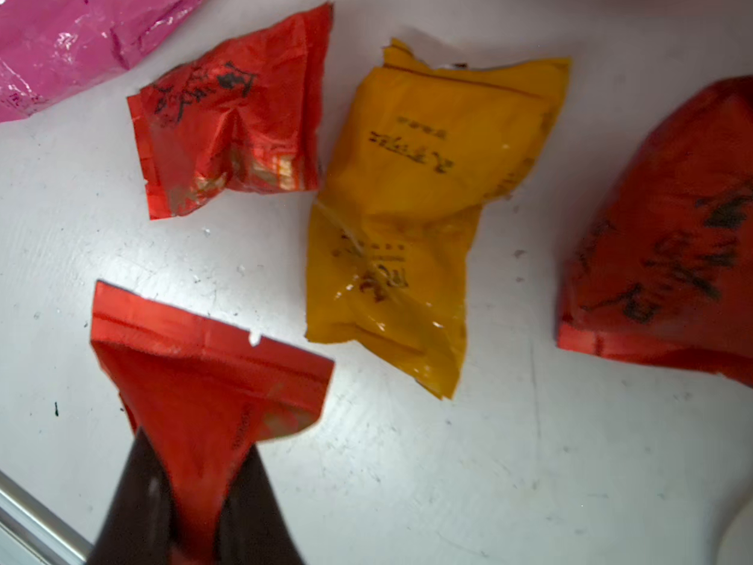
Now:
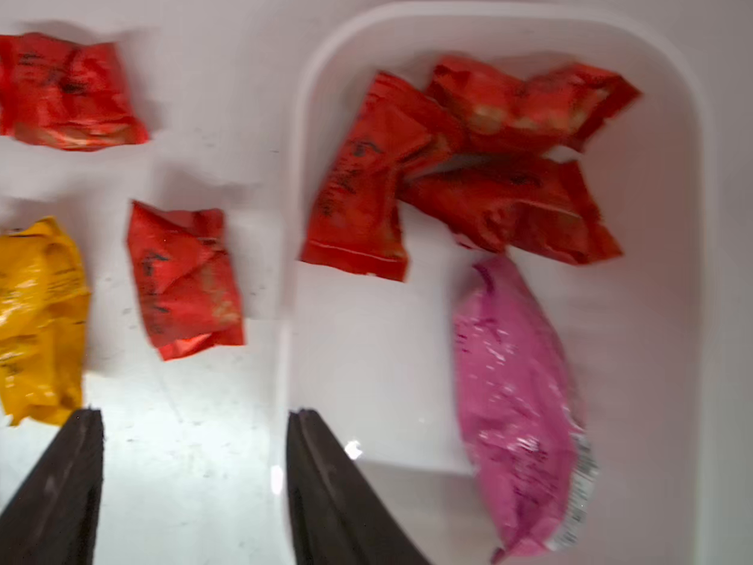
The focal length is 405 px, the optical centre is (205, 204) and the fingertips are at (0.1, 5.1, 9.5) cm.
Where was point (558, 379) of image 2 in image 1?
out of view
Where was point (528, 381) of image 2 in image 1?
out of view
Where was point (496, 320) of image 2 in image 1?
out of view
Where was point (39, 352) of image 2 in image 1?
[426, 266]
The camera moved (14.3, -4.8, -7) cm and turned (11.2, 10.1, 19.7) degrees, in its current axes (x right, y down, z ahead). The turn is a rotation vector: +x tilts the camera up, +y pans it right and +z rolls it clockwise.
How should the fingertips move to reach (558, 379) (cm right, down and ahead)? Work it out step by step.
In image 1: out of view, so can't triangulate
Depth ≈ 18.5 cm
Right of the camera ≈ 16.2 cm
Down from the camera ≈ 7.5 cm
Offset = (right, down, depth) - fingertips = (16.2, 7.5, 18.5) - (0.1, 5.1, 9.5) = (16.1, 2.4, 9.0) cm
Between the fingers? no
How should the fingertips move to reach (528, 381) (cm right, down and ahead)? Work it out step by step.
In image 1: out of view, so can't triangulate
Depth ≈ 19.1 cm
Right of the camera ≈ 15.3 cm
Down from the camera ≈ 7.8 cm
Offset = (right, down, depth) - fingertips = (15.3, 7.8, 19.1) - (0.1, 5.1, 9.5) = (15.2, 2.7, 9.6) cm
Between the fingers? no
